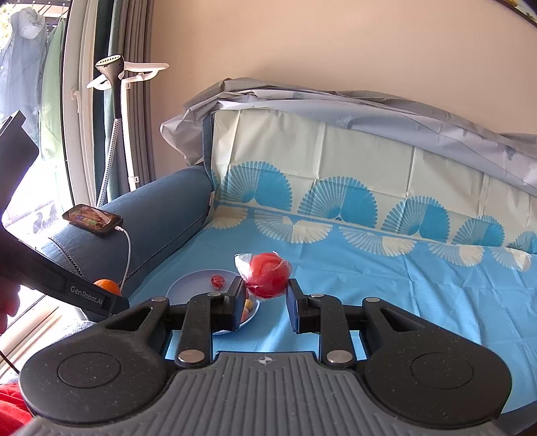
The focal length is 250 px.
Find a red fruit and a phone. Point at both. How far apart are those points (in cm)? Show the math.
Red fruit: at (269, 270), depth ≈ 13.5 cm
Phone: at (94, 220), depth ≈ 47.2 cm
Gap in the image plane ≈ 39.2 cm
Depth gap = 47.2 - 13.5 = 33.7 cm
Total distance = √(gap in the image plane² + depth gap²) = √(39.2² + 33.7²) = 51.7 cm
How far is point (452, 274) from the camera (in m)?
0.589
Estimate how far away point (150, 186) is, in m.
0.705
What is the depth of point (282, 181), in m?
0.854
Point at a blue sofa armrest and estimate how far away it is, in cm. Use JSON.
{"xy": [164, 212], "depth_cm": 65.1}
